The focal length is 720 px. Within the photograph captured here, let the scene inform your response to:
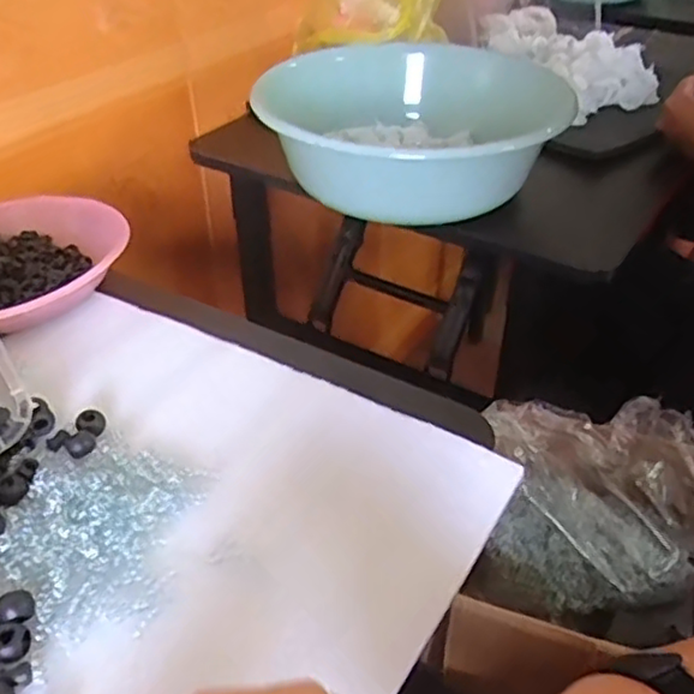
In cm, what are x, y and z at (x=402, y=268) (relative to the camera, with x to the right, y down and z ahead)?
(11.5, -16.2, 149.2)

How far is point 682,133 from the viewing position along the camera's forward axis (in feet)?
2.547

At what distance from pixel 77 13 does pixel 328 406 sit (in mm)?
472

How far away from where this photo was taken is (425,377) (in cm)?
83.1

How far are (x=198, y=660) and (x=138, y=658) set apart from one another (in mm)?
28

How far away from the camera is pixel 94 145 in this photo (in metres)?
0.734

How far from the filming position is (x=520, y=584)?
640 millimetres

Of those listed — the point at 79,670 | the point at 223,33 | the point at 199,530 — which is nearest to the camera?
the point at 79,670

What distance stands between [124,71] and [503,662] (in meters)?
0.649

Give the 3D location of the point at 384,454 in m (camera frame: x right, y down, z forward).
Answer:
(0.022, 0.061, 0.412)

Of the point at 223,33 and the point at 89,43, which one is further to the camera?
the point at 223,33

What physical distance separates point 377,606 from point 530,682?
27.0cm

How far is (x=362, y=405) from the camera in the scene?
445 millimetres

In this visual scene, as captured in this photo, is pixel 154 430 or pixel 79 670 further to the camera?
pixel 154 430

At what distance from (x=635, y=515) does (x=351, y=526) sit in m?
0.357

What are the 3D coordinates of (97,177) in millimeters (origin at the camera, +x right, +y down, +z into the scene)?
(-258, -176, 750)

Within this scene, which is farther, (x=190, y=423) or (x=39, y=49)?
(x=39, y=49)

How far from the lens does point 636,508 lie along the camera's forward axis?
63.6 cm

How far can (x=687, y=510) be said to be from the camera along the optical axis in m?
0.632

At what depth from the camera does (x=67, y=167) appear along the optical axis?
2.358 ft

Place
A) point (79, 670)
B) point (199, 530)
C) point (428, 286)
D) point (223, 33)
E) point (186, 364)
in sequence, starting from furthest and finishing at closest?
1. point (428, 286)
2. point (223, 33)
3. point (186, 364)
4. point (199, 530)
5. point (79, 670)

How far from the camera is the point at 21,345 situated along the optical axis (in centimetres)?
51.1

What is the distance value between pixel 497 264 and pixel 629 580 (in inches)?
11.80
